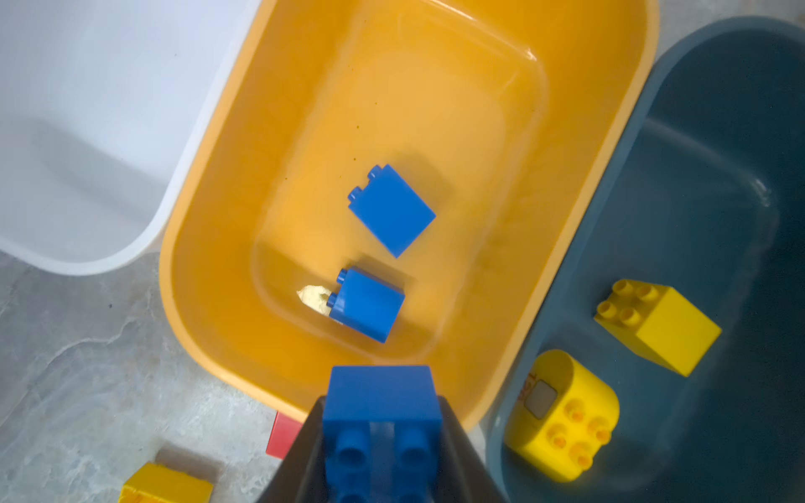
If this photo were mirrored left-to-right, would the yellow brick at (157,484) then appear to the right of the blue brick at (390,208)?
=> yes
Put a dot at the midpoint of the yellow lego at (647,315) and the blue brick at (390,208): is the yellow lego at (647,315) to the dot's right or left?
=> right
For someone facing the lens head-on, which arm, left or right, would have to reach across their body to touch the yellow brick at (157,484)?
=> left
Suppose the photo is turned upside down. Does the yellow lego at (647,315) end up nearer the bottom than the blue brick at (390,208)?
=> no
